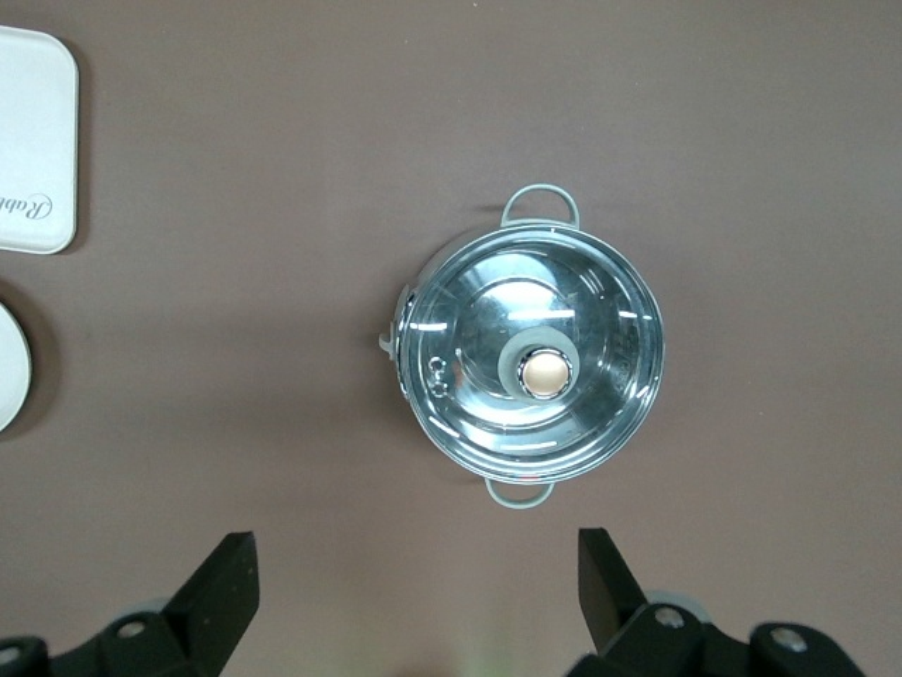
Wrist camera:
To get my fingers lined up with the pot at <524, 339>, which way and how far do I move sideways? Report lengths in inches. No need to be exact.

My estimate is 3 in right.

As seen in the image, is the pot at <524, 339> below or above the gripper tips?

In the image, the pot at <524, 339> is above the gripper tips.

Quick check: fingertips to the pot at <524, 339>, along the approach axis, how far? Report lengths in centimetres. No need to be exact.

31 cm from the fingertips.

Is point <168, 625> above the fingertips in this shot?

No.

